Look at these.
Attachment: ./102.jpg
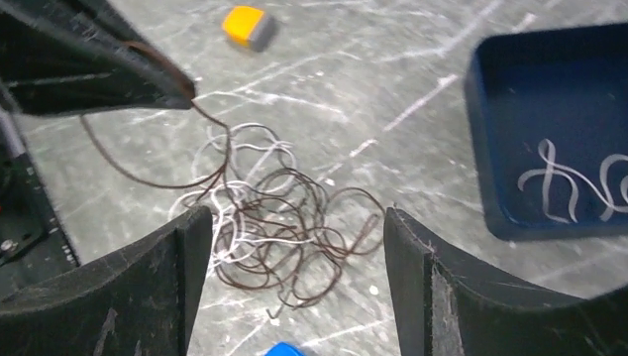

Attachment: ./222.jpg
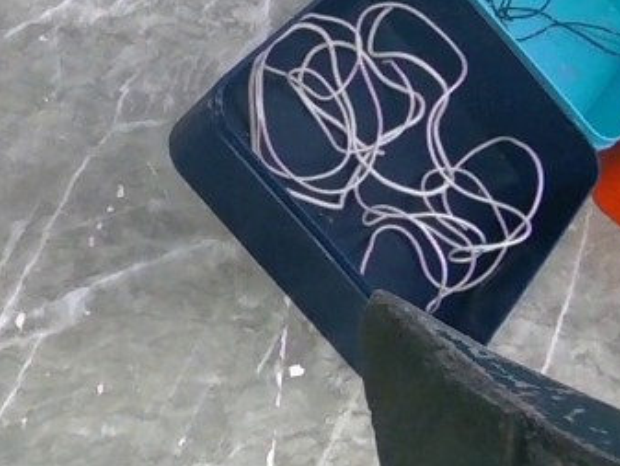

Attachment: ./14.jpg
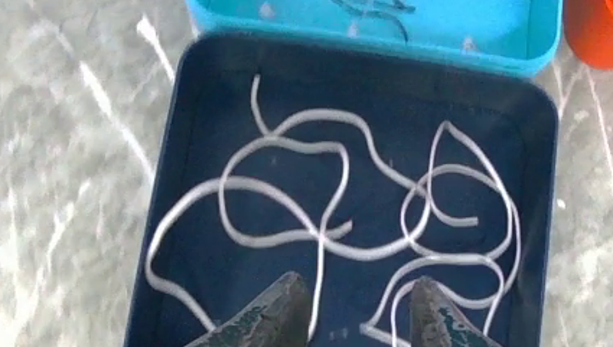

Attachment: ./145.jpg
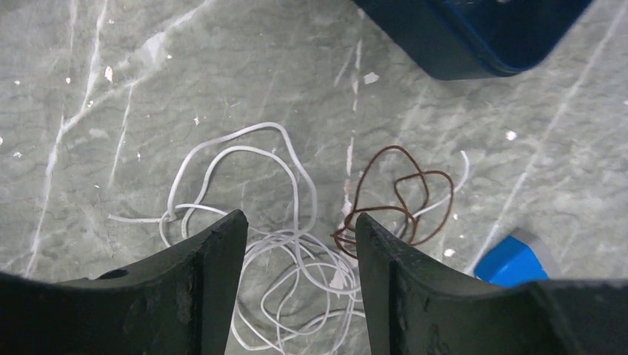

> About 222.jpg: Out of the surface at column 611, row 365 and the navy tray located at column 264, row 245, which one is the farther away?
The surface at column 611, row 365.
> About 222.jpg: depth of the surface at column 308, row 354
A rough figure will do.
About 0.42 m.
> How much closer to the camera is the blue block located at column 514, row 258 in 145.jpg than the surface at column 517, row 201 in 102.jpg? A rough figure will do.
0.17 m.
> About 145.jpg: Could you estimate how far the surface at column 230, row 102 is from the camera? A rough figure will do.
About 0.18 m.
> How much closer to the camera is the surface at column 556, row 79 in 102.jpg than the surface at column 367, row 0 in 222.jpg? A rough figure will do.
0.07 m.
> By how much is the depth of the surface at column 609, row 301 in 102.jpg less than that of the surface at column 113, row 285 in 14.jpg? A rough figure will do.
0.29 m.
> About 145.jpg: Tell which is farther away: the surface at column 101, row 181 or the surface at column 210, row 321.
The surface at column 101, row 181.
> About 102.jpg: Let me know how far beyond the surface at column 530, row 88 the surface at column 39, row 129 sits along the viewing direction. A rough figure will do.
About 0.08 m.
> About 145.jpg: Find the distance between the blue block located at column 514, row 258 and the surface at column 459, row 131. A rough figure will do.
About 0.10 m.
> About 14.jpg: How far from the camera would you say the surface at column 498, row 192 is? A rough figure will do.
About 0.34 m.
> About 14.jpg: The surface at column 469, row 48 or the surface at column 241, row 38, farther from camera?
The surface at column 469, row 48.
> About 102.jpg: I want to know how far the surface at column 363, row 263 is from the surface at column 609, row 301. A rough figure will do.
About 0.37 m.
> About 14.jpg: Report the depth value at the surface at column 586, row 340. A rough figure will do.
About 0.32 m.
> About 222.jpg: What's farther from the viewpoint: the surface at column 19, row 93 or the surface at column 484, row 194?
The surface at column 484, row 194.
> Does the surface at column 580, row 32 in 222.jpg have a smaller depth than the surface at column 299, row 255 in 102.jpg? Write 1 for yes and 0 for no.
0
